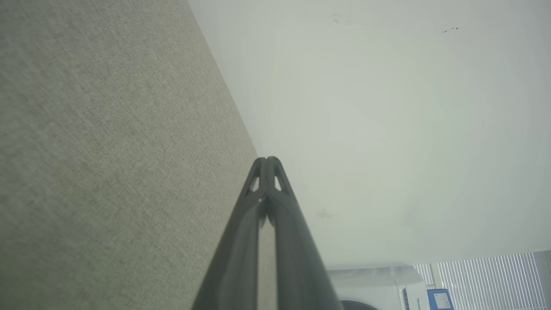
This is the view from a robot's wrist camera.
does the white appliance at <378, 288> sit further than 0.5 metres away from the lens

yes

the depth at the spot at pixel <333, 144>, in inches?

27.3

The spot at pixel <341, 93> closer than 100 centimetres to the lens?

yes

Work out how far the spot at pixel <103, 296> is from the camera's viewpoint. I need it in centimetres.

13.3

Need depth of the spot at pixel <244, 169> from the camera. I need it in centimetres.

37.0

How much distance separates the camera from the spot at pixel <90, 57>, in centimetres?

15.4

